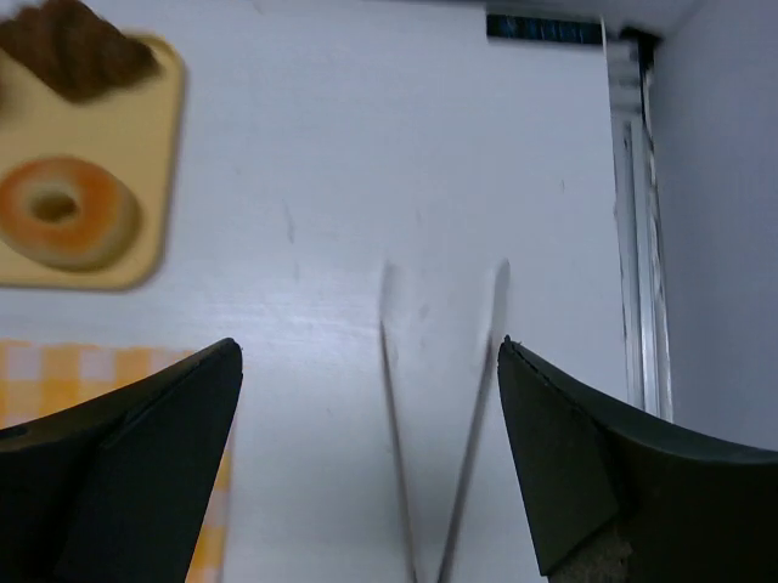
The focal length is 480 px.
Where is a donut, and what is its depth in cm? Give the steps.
Location: (68, 215)
Edge pixels: (69, 157), (69, 270)
Apparent size = 270 − 157 = 113 px
Physical size ≈ 8.5 cm
Distance = focal length × physical size / apparent size = 480 × 8.5 / 113 = 36.1 cm
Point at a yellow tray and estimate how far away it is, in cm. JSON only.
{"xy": [125, 132], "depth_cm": 39.3}
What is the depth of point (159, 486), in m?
0.098
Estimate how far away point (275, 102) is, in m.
0.409
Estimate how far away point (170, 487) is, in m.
0.103
